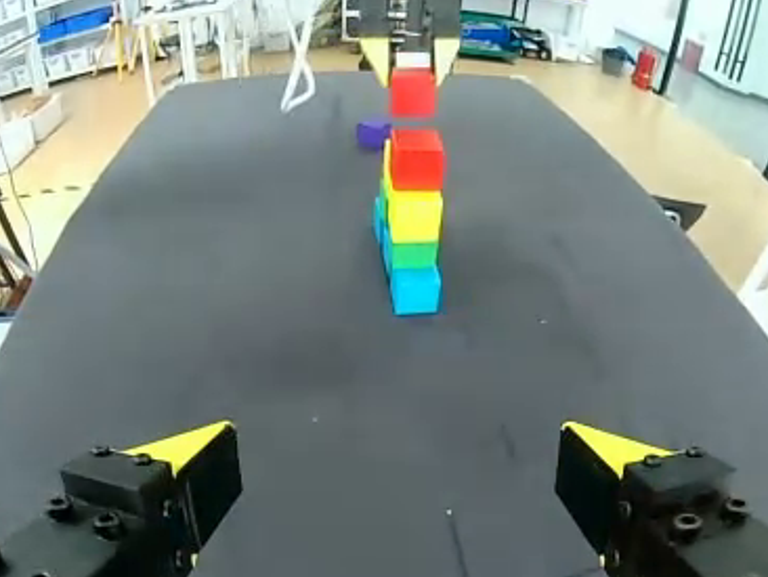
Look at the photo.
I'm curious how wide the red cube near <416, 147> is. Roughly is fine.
3 cm
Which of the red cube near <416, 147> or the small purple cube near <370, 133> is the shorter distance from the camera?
the red cube
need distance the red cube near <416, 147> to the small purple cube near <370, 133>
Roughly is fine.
26 cm
